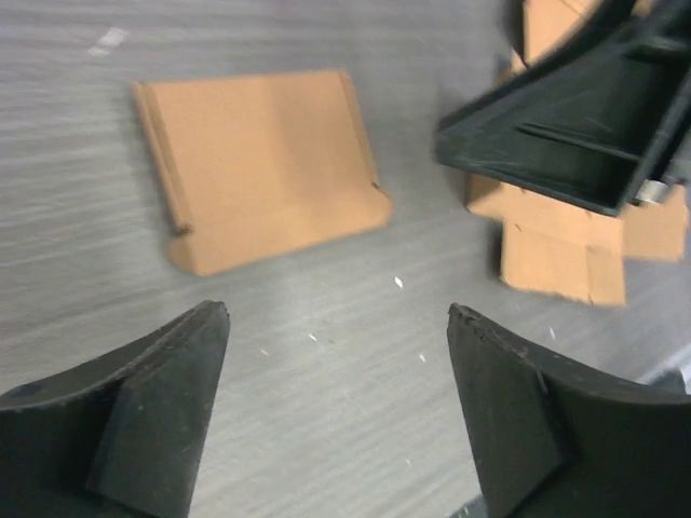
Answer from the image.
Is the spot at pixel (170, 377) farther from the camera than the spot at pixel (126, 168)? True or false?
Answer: false
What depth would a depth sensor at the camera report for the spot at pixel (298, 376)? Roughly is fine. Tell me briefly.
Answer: It's about 28 cm away.
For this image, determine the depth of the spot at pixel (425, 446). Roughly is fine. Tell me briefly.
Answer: Around 32 cm.
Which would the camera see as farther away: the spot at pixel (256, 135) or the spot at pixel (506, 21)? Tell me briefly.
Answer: The more distant is the spot at pixel (506, 21).
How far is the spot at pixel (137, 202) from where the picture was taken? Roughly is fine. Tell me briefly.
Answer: 24 cm.
